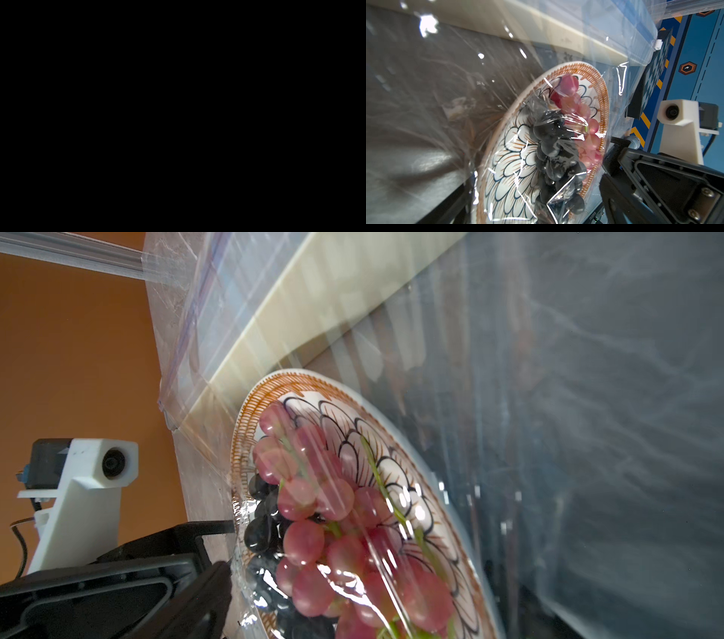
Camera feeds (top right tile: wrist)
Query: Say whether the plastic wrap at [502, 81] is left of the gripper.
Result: yes
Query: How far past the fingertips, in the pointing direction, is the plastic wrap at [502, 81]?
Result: approx. 45 millimetres
